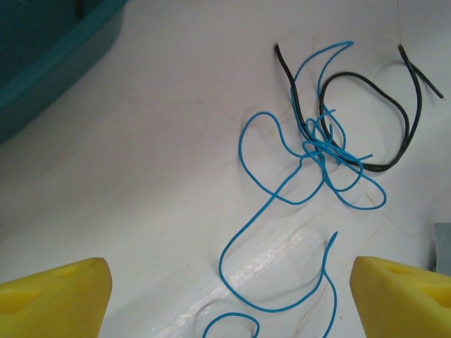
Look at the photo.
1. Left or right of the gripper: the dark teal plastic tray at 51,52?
I'd say left.
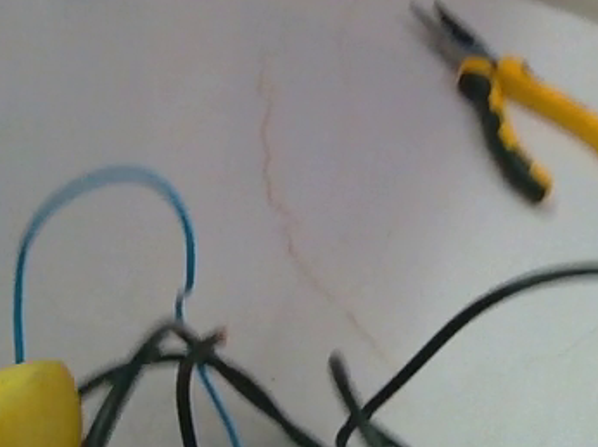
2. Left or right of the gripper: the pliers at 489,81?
I'd say right.
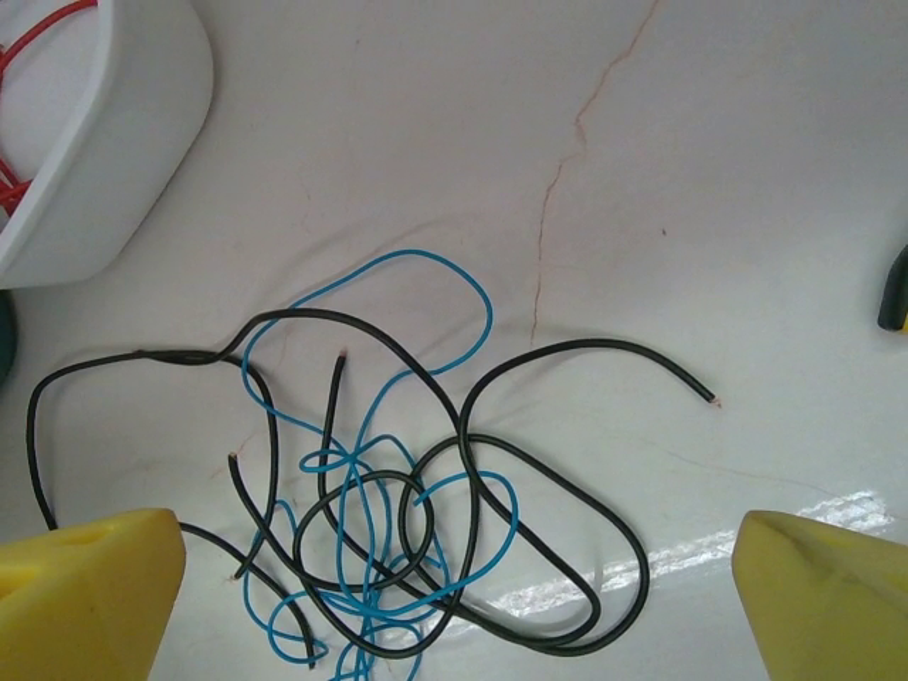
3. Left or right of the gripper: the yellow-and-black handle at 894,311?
I'd say right.
